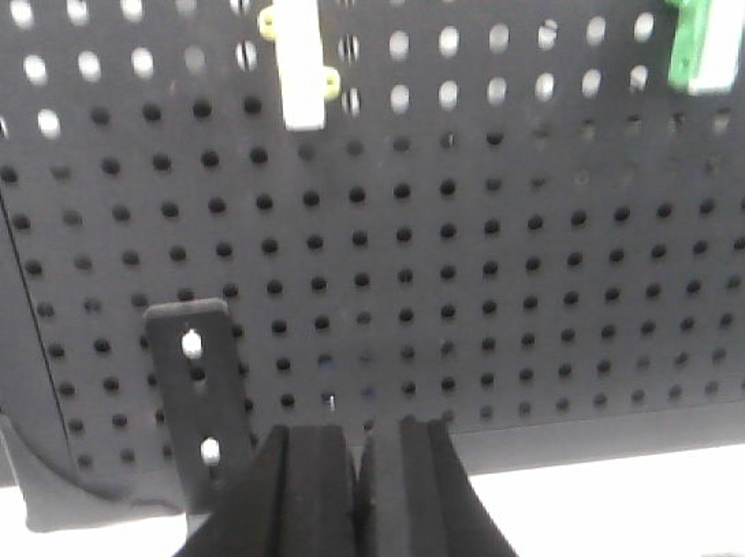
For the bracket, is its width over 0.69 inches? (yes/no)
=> yes
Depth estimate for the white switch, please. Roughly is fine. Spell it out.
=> eight inches
